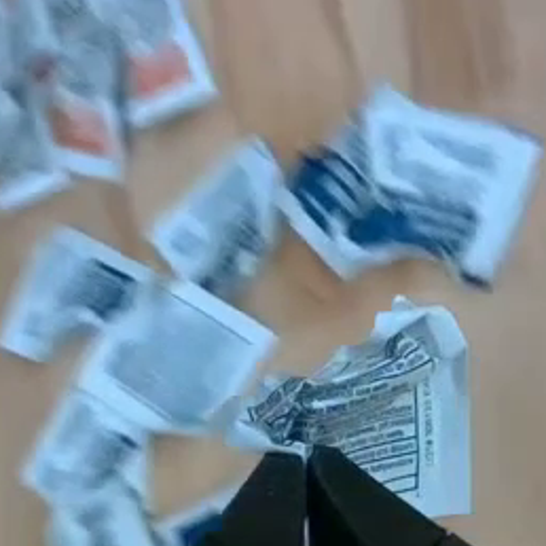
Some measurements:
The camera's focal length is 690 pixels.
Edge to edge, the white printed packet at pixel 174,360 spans 4.8 cm.
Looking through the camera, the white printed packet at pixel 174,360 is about 22.1 cm away.
